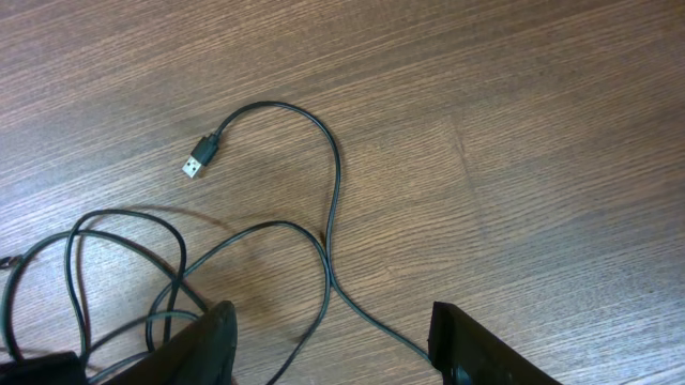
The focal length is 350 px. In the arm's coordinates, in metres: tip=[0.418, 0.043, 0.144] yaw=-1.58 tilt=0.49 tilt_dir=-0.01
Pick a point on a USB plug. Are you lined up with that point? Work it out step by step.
USB plug: pixel (206, 149)
Spot straight below the gripper: (339, 253)
Gap right in the image ≈ -0.095 m
Gap up in the image ≈ 0.074 m
Image right, in the arm's axes = (cos(yaw), sin(yaw)) = (cos(-1.58), sin(-1.58)) = (-0.009, -1.000)
Image up, in the arm's axes = (-sin(yaw), cos(yaw)) = (1.000, -0.009)
Move = gap right * image right + gap up * image up = -0.095 * (-0.009, -1.000) + 0.074 * (1.000, -0.009) = (0.075, 0.094) m
New position = tip + move = (0.418, 0.043) + (0.075, 0.094) = (0.493, 0.137) m
Distance to move = sqrt(0.075^2 + 0.094^2) = 0.120 m
Lined up (within 0.02 m)? 0.120 >= 0.02, so no
